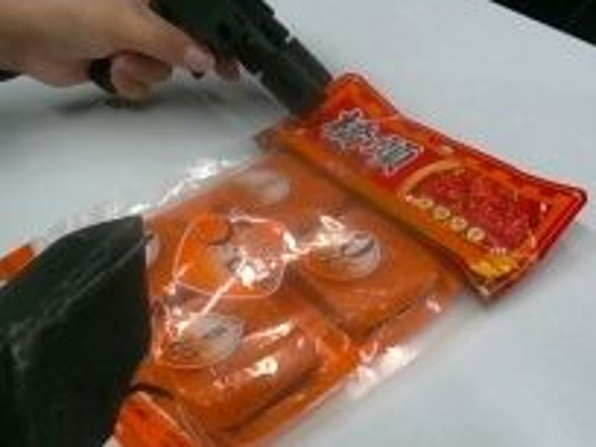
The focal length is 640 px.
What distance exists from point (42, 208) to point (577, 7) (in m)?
1.490

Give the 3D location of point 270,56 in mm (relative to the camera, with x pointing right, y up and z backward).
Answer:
(-16, 97, -371)

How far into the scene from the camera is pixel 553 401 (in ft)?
0.860

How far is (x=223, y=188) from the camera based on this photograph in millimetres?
337

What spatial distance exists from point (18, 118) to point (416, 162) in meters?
0.272

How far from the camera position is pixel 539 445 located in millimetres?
247

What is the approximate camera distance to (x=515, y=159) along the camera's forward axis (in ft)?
1.298

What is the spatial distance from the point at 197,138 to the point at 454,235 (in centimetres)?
18.8

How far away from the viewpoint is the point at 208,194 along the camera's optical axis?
0.336m

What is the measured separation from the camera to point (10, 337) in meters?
0.066

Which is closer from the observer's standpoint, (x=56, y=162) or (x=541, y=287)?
(x=541, y=287)

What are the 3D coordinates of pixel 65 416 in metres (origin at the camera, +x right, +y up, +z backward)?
(-0.026, -0.022, -0.074)

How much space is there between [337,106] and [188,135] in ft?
0.326

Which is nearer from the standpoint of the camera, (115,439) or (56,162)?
(115,439)

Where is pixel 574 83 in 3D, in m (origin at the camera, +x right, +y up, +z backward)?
(0.208, 0.106, -0.466)

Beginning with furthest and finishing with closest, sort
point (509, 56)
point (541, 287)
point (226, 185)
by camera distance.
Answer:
point (509, 56)
point (226, 185)
point (541, 287)

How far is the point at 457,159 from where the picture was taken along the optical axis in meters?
0.357

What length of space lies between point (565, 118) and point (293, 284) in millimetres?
256

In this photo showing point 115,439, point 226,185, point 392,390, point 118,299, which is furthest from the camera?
point 226,185

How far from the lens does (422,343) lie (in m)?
0.289

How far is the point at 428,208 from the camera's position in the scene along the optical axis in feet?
1.076

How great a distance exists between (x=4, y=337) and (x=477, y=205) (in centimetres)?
29.1
